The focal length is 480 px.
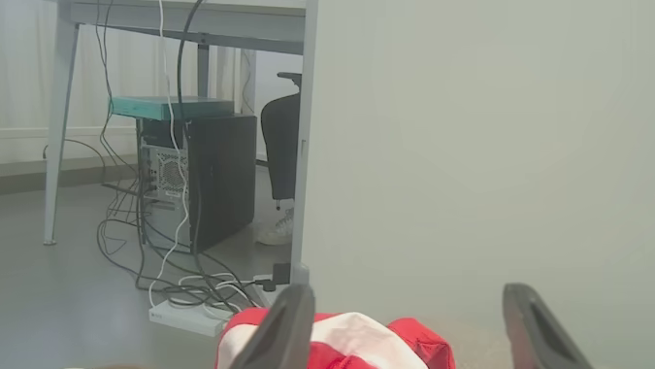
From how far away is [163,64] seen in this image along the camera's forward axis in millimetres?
2580

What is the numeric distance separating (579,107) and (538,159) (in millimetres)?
99

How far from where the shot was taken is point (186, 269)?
162.5 cm

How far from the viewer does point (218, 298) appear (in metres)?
1.469

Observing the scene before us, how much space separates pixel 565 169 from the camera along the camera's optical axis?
27.92 inches

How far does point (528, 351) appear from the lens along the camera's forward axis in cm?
7.9

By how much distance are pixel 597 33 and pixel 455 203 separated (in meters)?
0.338

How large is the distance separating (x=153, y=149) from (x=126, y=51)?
1.001m

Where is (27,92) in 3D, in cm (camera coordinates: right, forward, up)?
(-120.6, 223.7, 35.9)

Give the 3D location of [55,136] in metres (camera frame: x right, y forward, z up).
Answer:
(-0.813, 1.638, 0.135)

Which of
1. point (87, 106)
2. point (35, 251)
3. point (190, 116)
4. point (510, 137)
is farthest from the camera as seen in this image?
point (87, 106)

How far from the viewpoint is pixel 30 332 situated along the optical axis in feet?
4.133

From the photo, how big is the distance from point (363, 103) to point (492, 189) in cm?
28.8

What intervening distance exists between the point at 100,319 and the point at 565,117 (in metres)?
1.253

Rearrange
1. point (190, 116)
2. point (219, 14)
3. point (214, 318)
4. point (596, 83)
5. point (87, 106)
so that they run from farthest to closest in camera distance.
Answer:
point (87, 106) → point (190, 116) → point (214, 318) → point (219, 14) → point (596, 83)

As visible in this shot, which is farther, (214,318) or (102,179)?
(102,179)

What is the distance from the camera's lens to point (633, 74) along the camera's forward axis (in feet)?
2.122

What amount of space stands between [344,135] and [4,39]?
70.59 inches

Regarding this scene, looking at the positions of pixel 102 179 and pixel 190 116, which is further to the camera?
pixel 102 179

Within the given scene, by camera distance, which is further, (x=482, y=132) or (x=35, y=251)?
(x=35, y=251)

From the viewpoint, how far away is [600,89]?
0.674 meters

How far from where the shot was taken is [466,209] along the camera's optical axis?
2.658 ft

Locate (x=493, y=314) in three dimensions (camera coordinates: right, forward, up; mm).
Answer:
(292, 792, -227)
